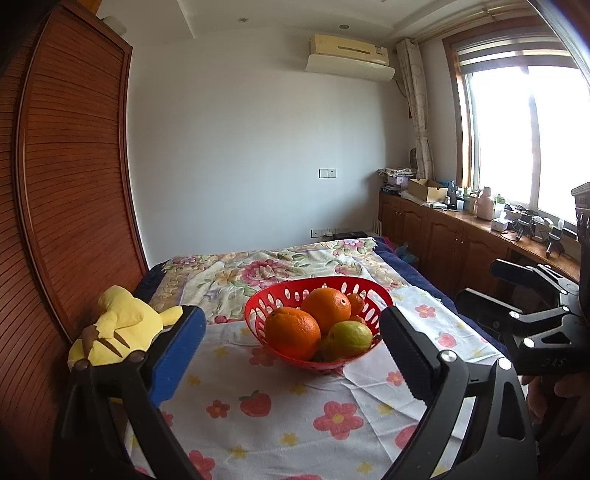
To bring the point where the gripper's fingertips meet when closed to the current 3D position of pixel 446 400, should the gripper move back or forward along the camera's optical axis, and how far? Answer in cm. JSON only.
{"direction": "back", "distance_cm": 8.6}

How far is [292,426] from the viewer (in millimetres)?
241

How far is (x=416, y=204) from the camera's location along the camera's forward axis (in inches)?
65.72

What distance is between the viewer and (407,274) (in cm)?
113.2

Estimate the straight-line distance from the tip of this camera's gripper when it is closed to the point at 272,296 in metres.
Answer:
0.31

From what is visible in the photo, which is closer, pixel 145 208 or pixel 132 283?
pixel 132 283

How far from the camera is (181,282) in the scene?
106.6 centimetres

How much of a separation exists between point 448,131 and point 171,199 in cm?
264.1

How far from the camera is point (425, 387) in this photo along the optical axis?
6.3 cm

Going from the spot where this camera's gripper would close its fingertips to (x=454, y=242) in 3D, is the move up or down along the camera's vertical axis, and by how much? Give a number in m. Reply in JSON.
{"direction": "up", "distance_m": 0.052}

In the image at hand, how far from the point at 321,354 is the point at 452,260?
150.8 cm

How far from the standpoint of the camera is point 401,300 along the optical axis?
51.0cm

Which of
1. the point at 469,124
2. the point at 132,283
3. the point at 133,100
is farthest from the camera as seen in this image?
the point at 133,100

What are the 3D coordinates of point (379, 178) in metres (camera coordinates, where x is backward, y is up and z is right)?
(-2.189, 0.695, 0.902)

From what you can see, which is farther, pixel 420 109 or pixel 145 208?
pixel 145 208

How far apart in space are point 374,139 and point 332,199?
773 mm

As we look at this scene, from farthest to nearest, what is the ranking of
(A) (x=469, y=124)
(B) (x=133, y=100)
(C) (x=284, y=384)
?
(B) (x=133, y=100) → (A) (x=469, y=124) → (C) (x=284, y=384)

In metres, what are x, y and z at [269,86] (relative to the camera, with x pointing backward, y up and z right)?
(-1.686, 1.429, -0.216)

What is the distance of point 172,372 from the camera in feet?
0.24

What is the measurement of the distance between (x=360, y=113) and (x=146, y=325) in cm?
233.9

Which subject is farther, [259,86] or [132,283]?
[259,86]

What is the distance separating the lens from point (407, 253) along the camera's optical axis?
1.79 meters

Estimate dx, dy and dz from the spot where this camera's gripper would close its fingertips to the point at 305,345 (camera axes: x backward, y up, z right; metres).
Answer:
(-0.156, -0.102, 0.017)

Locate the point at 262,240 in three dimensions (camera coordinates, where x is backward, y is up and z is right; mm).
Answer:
(-2223, 43, -307)

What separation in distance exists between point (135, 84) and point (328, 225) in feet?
8.27

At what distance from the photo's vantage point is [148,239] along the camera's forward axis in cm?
198.6

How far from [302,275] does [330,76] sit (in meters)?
1.88
